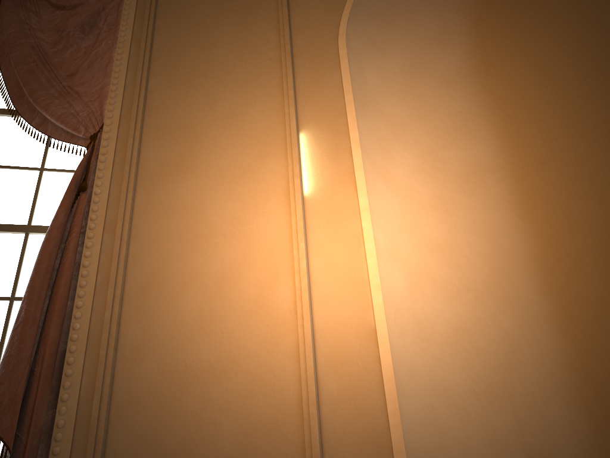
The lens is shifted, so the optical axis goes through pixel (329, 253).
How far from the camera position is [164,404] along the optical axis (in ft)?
5.07

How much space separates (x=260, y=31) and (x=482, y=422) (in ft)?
5.65

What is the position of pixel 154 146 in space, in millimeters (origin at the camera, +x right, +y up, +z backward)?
(-683, 418, -2065)

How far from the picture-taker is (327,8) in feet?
6.85

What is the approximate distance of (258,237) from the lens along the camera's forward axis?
1718mm

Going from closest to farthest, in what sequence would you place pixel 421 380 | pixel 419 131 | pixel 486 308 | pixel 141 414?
1. pixel 421 380
2. pixel 141 414
3. pixel 486 308
4. pixel 419 131

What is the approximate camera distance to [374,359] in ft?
4.53

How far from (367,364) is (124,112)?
1529 millimetres

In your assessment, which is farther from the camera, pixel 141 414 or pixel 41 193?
pixel 41 193

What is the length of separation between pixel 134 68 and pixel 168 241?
959 millimetres

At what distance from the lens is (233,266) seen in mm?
1701

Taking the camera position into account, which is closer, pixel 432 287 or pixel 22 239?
pixel 432 287

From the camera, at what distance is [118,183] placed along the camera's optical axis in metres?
2.01

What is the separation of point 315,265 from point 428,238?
0.42 meters

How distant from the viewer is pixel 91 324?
1.74 meters

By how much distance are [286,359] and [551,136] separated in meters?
1.21

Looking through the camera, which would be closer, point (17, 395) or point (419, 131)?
point (17, 395)

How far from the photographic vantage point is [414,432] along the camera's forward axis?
1320 millimetres

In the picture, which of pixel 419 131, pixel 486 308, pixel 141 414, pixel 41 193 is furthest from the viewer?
pixel 41 193

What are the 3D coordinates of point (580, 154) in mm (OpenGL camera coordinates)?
(841, 332, -1768)

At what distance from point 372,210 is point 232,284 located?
19.6 inches

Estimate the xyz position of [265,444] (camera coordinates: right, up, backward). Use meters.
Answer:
(-0.17, -0.51, -1.40)

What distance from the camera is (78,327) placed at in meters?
1.73
